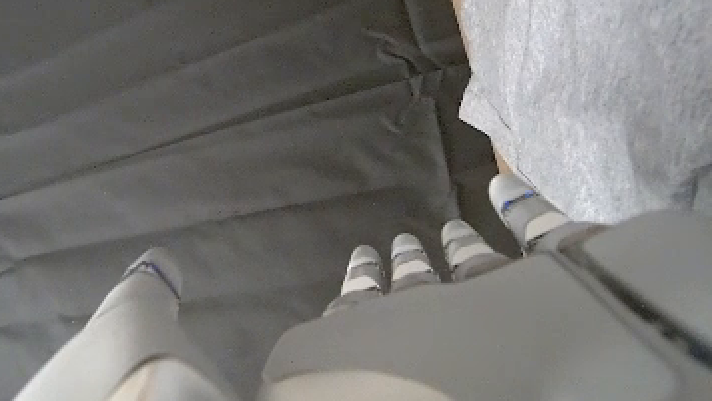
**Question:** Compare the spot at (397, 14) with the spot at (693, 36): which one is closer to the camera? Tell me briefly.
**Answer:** The spot at (693, 36) is in front.

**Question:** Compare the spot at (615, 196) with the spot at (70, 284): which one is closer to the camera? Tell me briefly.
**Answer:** The spot at (615, 196) is in front.

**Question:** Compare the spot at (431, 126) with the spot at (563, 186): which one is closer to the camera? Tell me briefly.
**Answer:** The spot at (563, 186) is in front.

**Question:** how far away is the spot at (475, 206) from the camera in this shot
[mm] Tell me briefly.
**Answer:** Somewhere near 522mm.

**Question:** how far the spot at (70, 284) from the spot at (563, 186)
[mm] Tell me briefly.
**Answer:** Somewhere around 570mm.

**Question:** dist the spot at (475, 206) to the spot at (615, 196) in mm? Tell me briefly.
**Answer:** My estimate is 300mm.

